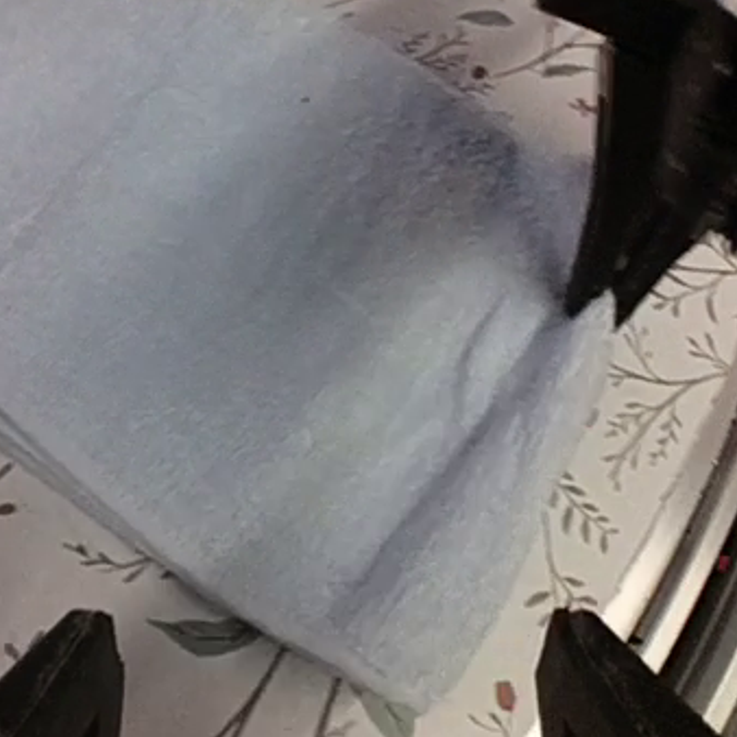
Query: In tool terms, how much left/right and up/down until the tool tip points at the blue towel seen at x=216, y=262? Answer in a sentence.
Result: To face the blue towel seen at x=216, y=262 head-on, the hand should translate 1.3 inches to the left and 0.0 inches up.
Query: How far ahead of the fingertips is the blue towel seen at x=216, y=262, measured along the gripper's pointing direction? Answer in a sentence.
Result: The forward distance from the fingertips along the gripper's axis to the blue towel seen at x=216, y=262 is 5.1 inches.
